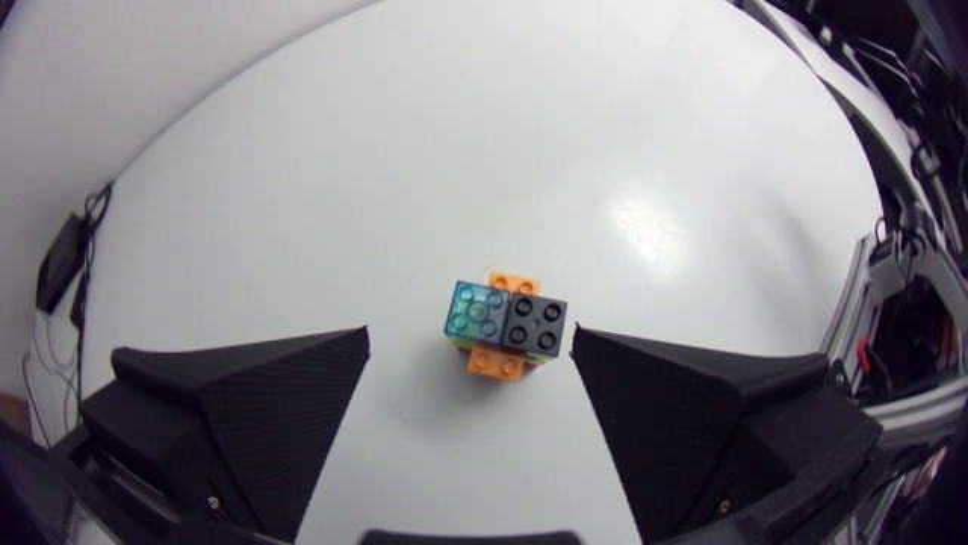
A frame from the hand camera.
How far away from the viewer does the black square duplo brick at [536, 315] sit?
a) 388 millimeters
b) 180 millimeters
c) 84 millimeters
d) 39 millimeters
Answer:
b
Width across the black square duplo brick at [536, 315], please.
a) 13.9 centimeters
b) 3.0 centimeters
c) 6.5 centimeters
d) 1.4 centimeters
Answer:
b
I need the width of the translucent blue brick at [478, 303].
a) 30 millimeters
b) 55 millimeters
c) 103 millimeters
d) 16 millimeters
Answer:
a
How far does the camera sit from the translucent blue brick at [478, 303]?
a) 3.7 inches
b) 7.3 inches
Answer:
b
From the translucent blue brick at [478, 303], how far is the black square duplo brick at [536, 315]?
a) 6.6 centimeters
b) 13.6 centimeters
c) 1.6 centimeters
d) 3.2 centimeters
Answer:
d
